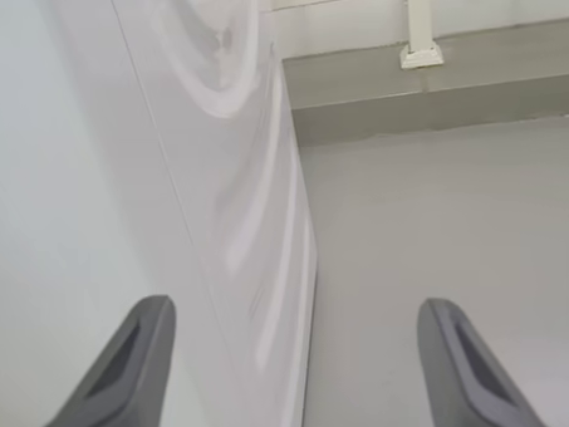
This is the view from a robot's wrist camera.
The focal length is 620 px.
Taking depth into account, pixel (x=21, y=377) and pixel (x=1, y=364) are 0.012 m apart.
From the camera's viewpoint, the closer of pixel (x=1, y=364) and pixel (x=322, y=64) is pixel (x=1, y=364).
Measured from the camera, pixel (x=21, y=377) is 0.320 m away.
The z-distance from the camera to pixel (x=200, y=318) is 0.329 m.
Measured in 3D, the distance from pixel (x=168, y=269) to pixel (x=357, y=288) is 0.489 m.
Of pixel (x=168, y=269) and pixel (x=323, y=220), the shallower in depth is pixel (x=168, y=269).
